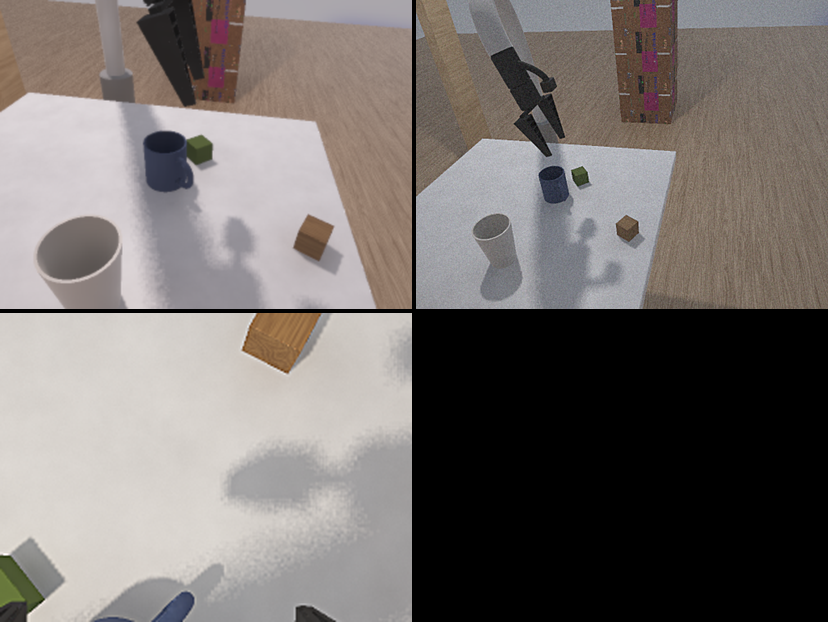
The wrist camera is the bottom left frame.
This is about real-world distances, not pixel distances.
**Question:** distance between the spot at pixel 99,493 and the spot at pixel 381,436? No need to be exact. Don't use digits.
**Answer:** eight inches

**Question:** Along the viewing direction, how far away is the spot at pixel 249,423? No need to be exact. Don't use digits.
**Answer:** thirteen inches

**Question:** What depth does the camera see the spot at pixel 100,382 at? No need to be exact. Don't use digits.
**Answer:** thirteen inches

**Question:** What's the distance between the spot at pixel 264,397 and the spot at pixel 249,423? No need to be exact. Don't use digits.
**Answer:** one inch

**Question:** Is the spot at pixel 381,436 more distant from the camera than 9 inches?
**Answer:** yes

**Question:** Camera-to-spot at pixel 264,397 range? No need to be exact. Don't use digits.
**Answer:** fourteen inches

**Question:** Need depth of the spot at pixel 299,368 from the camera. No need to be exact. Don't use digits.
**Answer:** fourteen inches

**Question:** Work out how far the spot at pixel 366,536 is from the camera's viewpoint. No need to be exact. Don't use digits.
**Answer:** thirteen inches

